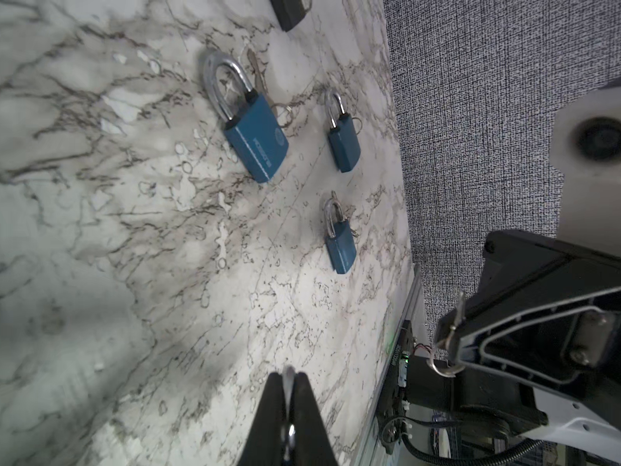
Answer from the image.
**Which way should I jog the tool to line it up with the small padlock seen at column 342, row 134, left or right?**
Right.

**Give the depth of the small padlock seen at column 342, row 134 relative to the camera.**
~24.5 cm.

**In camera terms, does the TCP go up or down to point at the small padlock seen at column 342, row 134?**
Up.

